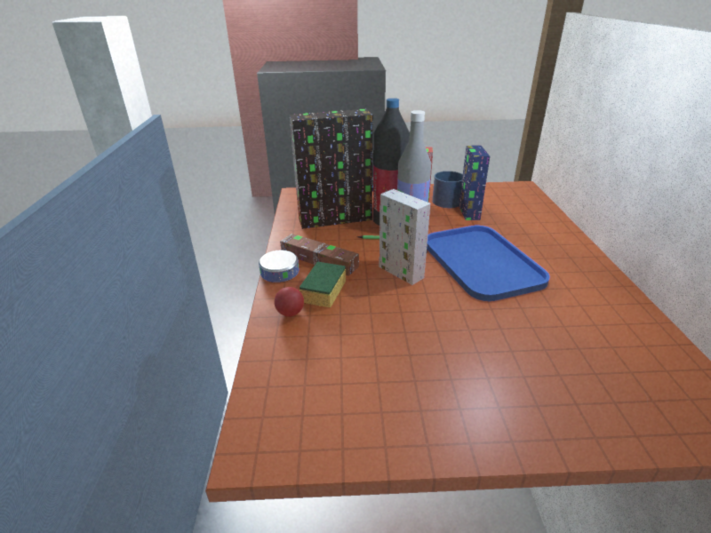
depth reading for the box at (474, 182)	113.4 centimeters
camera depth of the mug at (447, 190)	123.1 centimeters
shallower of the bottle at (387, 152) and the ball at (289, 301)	the ball
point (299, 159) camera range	106.5 centimeters
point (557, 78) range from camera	123.6 centimeters
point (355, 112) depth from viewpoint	107.1 centimeters
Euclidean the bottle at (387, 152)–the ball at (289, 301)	45.6 centimeters
